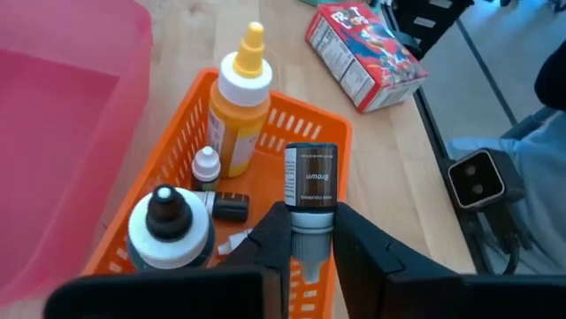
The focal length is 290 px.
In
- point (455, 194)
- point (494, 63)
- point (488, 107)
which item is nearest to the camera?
point (455, 194)

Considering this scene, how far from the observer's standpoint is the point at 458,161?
0.272 metres

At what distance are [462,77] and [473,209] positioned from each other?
218.1 centimetres

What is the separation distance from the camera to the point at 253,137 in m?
0.177

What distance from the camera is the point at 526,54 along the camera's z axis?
97.99 inches

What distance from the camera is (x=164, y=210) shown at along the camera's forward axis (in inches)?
3.46

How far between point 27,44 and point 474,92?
2351 mm

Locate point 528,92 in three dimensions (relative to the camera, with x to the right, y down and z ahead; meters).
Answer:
(1.870, -0.535, 2.177)

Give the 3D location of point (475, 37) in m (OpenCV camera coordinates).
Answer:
(1.605, -1.050, 2.391)

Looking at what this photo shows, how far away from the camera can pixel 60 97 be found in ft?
0.705

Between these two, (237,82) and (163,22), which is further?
(163,22)

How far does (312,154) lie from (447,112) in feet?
6.493

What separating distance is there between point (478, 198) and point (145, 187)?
26.1cm

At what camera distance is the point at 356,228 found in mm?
82

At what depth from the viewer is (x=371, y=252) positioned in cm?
6.8

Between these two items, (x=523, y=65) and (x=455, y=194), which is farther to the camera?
(x=523, y=65)

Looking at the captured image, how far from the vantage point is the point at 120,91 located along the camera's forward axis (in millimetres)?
161
